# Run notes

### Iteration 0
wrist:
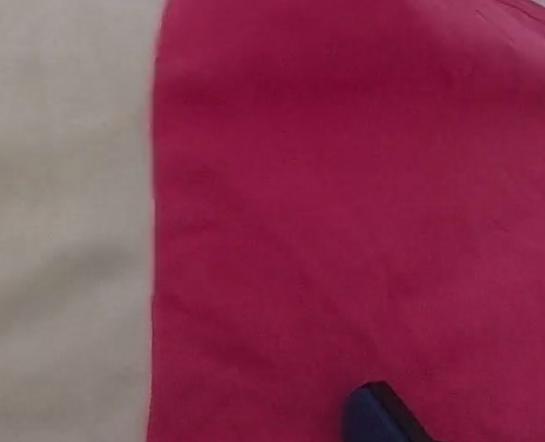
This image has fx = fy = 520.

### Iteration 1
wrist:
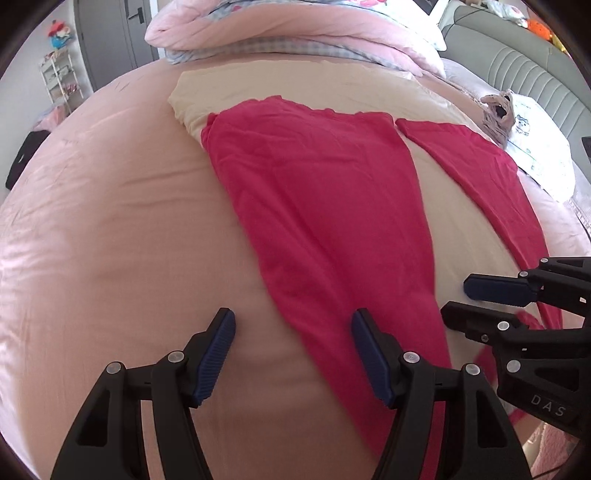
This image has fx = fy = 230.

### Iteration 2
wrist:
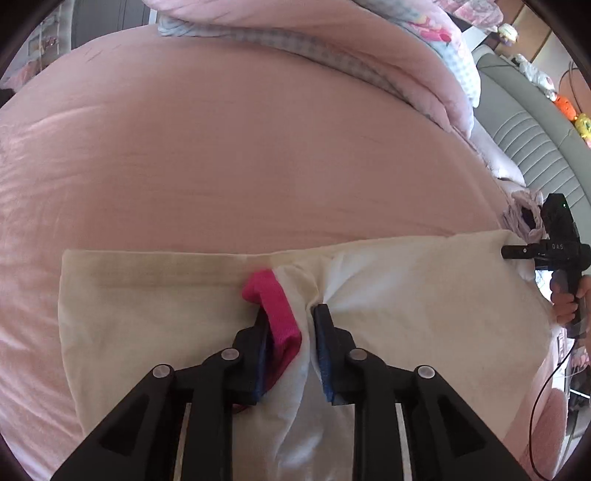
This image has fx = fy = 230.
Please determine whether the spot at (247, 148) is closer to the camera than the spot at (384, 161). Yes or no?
yes

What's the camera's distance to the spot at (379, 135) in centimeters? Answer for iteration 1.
roughly 19.1 cm

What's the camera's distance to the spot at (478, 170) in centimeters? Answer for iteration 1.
roughly 19.2 cm

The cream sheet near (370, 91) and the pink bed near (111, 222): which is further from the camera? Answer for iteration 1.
the cream sheet

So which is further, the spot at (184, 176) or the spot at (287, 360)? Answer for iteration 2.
the spot at (184, 176)

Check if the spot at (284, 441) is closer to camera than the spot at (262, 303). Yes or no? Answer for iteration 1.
yes

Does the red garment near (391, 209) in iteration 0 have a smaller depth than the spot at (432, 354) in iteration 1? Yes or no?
no

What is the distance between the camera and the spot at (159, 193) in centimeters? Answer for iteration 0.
roughly 12.2 cm

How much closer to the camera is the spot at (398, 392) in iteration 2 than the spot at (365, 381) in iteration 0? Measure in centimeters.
5.6 cm

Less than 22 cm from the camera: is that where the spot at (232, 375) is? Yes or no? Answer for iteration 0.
yes

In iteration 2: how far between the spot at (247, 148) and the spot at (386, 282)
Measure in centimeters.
roughly 12.5 cm

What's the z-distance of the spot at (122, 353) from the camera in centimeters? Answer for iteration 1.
roughly 9.9 cm

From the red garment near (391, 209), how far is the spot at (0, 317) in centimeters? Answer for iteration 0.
roughly 9.7 cm

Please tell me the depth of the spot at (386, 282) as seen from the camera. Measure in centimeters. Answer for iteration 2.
roughly 13.0 cm

